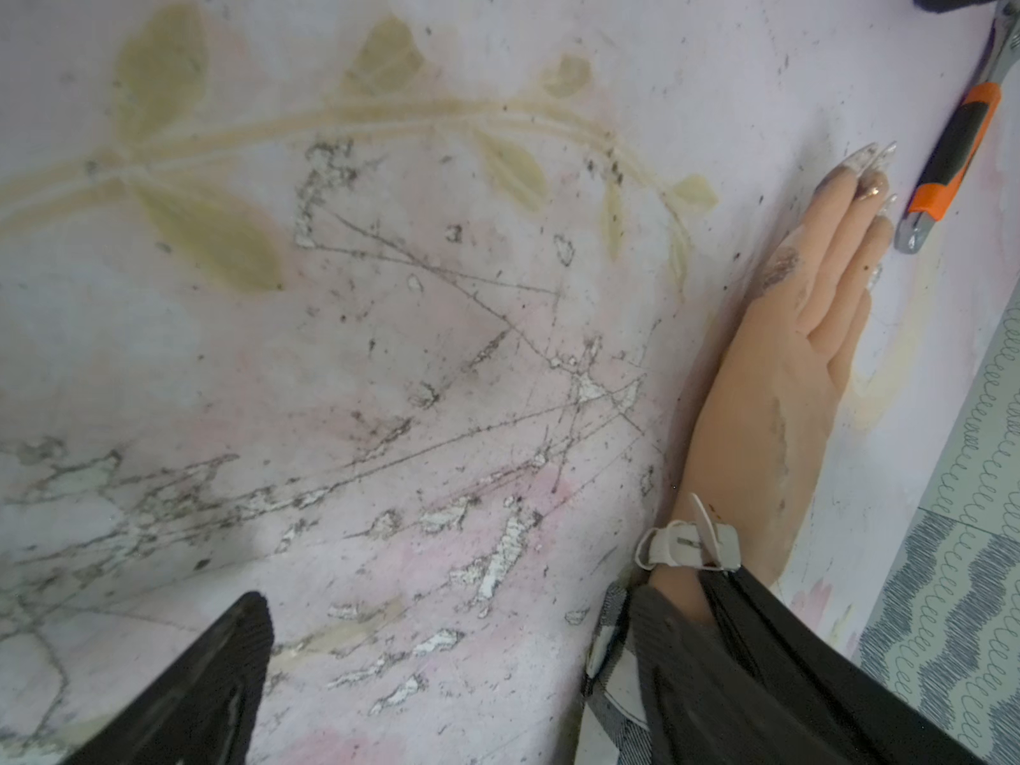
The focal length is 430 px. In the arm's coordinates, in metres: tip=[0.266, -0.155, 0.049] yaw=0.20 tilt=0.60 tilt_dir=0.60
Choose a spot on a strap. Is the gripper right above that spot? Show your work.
Strap: pixel (689, 546)
Where the gripper would land: (383, 531)
Gap right in the image ~ 0.114 m
Gap up in the image ~ -0.030 m
Image right, in the arm's axes = (cos(yaw), sin(yaw)) = (cos(0.20), sin(0.20)) = (0.980, 0.199)
Image up, in the arm's axes = (-sin(yaw), cos(yaw)) = (-0.199, 0.980)
Move = gap right * image right + gap up * image up = 0.114 * (0.980, 0.199) + (-0.030) * (-0.199, 0.980) = (0.118, -0.007) m
Goal = tip + move = (0.266, -0.155) + (0.118, -0.007) = (0.384, -0.162) m
Length of the move = sqrt(0.118**2 + (-0.007)**2) = 0.118 m
Lined up (within 0.02 m)? 0.118 >= 0.02, so no
